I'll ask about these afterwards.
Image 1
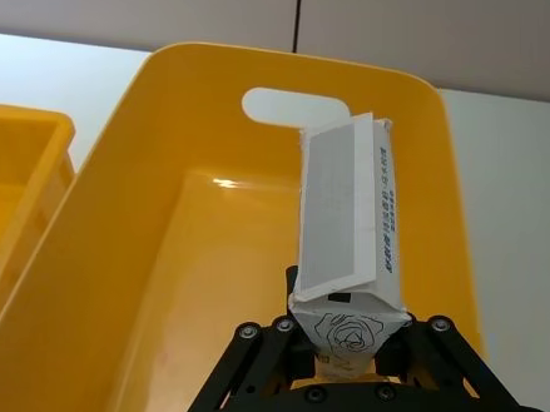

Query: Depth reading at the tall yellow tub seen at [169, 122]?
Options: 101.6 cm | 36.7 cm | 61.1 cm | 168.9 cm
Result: 36.7 cm
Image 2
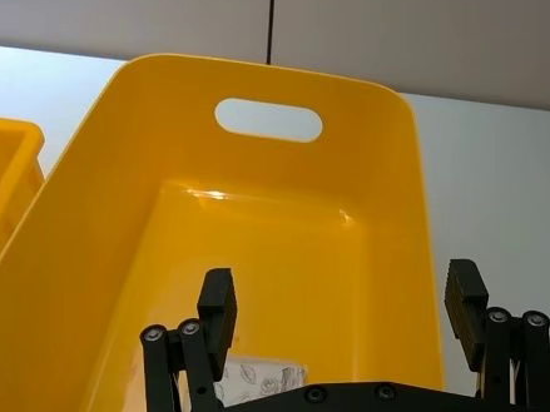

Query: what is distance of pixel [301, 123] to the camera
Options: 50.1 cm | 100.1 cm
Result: 50.1 cm
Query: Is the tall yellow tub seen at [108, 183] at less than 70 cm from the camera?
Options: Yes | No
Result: Yes
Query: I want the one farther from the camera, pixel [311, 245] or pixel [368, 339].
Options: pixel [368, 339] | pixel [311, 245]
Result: pixel [311, 245]
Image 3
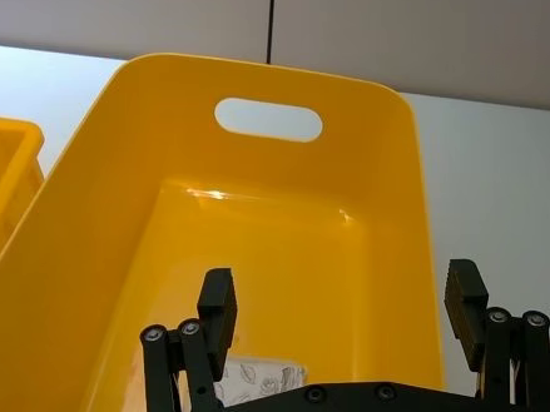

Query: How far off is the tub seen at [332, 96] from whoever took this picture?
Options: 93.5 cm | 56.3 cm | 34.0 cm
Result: 34.0 cm
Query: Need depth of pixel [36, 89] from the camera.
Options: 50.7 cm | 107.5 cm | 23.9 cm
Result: 50.7 cm
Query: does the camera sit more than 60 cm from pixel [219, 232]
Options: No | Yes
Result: No
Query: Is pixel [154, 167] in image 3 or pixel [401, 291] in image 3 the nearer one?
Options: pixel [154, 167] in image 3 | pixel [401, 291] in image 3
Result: pixel [401, 291] in image 3
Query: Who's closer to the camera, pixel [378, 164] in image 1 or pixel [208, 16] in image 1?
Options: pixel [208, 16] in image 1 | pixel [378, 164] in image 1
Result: pixel [378, 164] in image 1
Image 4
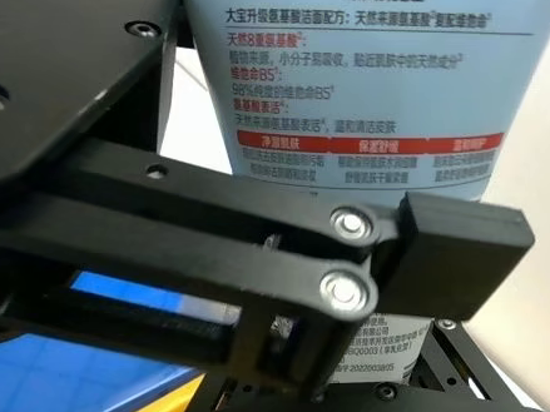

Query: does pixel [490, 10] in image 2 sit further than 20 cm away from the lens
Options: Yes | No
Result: Yes
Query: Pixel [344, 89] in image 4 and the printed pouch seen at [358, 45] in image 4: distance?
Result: 0.8 cm.
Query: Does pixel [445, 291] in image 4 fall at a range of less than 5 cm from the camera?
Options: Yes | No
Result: No
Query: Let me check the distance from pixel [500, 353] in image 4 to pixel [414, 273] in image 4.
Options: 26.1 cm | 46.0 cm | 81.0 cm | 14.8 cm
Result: 46.0 cm
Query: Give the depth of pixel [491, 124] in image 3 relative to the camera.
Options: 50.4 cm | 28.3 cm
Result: 50.4 cm
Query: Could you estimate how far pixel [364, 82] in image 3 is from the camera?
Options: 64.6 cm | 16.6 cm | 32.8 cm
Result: 32.8 cm
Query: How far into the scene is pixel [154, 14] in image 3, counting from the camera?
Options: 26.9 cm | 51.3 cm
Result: 51.3 cm
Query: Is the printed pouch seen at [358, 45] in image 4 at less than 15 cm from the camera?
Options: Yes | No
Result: Yes
